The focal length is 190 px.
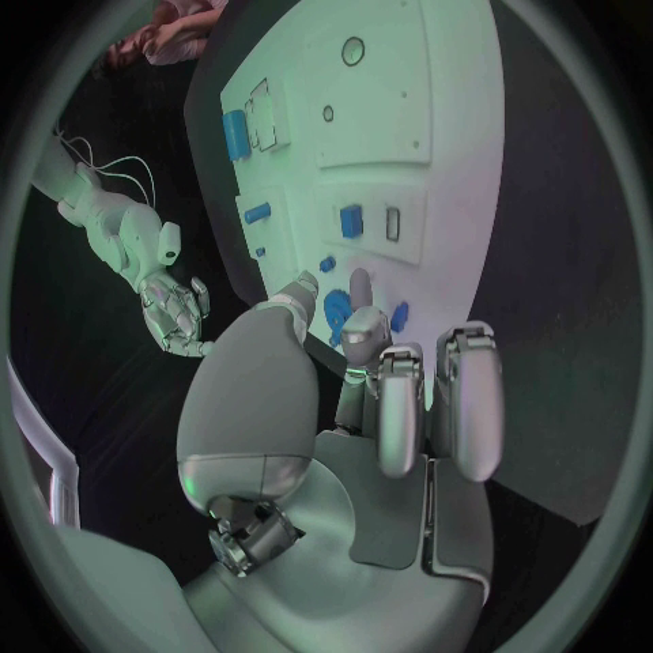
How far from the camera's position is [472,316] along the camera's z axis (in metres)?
0.14

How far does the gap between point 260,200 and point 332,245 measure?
13.0cm

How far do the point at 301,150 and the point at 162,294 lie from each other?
0.24 meters

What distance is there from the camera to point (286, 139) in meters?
0.17

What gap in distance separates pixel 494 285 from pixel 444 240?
2.11 inches

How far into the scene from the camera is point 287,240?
24.7 centimetres

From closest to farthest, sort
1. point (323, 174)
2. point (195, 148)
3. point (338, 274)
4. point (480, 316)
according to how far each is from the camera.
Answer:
point (480, 316) < point (323, 174) < point (338, 274) < point (195, 148)

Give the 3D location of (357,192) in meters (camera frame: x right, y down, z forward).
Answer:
(0.025, -0.099, 0.154)

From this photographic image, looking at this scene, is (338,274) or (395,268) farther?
(338,274)

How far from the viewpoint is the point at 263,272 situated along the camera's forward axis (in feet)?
1.16

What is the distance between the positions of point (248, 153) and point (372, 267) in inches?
8.80

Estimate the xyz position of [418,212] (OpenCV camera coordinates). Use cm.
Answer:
(7.0, -7.3, 12.8)

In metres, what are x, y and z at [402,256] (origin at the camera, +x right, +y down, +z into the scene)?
(0.065, -0.051, 0.157)

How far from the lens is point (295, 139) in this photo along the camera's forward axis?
16.9 cm

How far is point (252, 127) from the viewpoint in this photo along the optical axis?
183mm

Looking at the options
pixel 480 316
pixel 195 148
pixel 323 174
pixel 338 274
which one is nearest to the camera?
pixel 480 316

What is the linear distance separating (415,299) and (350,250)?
0.268 feet

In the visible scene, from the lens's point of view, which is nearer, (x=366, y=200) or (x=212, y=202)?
(x=366, y=200)

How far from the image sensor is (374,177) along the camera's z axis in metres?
0.14

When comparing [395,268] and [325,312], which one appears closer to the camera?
[395,268]

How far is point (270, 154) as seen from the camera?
20.1 centimetres

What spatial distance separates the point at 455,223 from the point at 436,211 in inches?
0.67

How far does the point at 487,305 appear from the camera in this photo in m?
0.13
